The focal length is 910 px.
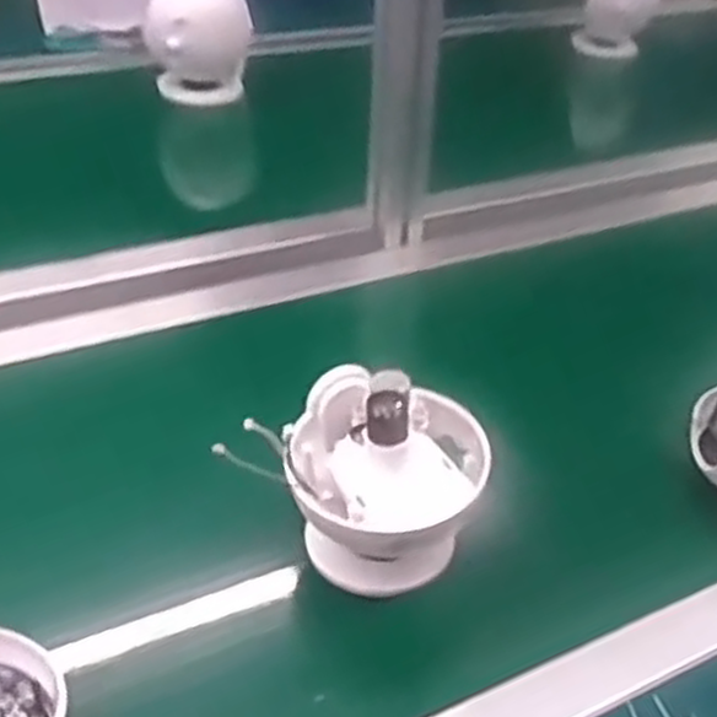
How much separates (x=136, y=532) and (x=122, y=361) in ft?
0.738

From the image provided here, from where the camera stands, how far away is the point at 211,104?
1147mm

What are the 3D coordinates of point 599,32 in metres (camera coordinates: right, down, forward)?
(0.329, -0.426, 1.303)

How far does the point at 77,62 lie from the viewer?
3.797 feet

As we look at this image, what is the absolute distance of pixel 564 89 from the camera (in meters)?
1.362

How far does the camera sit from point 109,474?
1.222 m

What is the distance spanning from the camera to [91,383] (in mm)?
1216

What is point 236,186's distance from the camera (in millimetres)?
1210

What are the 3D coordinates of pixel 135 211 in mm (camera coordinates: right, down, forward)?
(-261, -164, 1168)

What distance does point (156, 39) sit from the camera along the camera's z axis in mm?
1053

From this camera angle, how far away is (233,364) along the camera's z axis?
130.6 centimetres

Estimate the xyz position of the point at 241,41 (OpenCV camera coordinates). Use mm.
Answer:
(-126, -345, 1128)

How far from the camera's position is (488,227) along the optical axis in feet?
4.142
